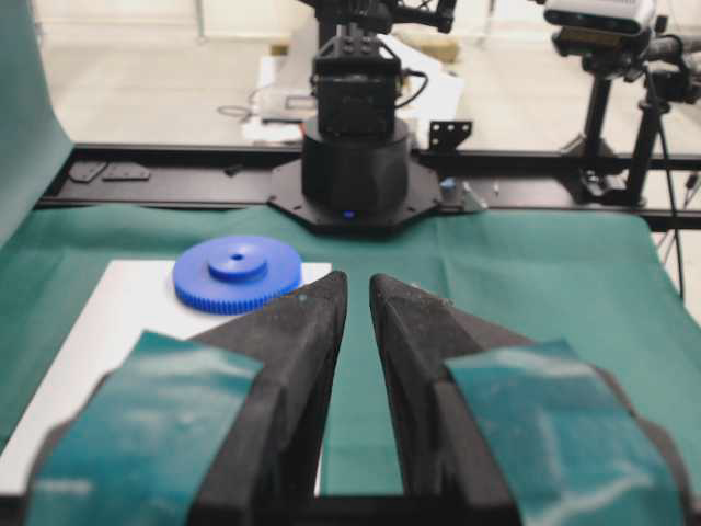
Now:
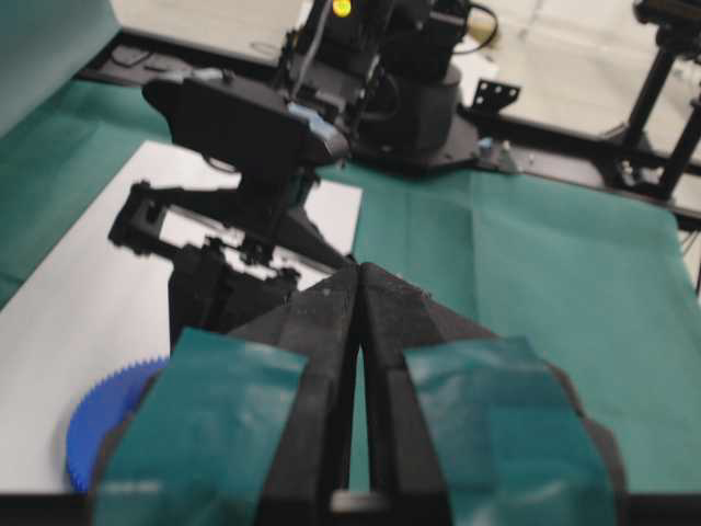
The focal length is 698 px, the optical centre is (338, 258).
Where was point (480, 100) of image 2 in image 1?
[435, 141]
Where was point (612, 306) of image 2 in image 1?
[598, 331]
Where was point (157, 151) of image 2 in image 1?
[124, 267]
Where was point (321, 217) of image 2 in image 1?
hidden
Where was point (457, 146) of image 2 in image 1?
[418, 197]
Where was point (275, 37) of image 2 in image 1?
[240, 98]
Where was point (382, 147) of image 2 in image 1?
[344, 214]
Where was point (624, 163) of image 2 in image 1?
[589, 173]
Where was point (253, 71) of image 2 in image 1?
[210, 160]
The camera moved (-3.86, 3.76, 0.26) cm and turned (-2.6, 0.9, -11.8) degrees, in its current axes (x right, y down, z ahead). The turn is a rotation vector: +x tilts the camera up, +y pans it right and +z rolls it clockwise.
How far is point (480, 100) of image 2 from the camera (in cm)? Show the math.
Match in image 1: (435, 141)
Lens distortion: small
With the camera's turn undone = (435, 141) rotated by (2.6, -0.9, 11.8) degrees = (450, 130)
Shift in x = 450 - 480 = -30 px
Pixels from centre = 450 - 338 = 112 px
Depth = (focal length * move right - pixels from centre * move ahead) / shift = (698 * (-3.86) - 112 * 0.26) / (-30) = (-2694.28 - 29.12) / (-30) = -2723.4 / (-30) = 90.8 cm
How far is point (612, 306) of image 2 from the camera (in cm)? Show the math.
Match in image 1: (598, 331)
Lens distortion: small
With the camera's turn undone = (598, 331) rotated by (2.6, -0.9, 11.8) degrees = (567, 349)
Shift in x = 567 - 612 = -45 px
Pixels from centre = 567 - 338 = 229 px
Depth = (focal length * move right - pixels from centre * move ahead) / shift = (698 * (-3.86) - 229 * 0.26) / (-45) = (-2694.28 - 59.54) / (-45) = -2753.82 / (-45) = 61.2 cm
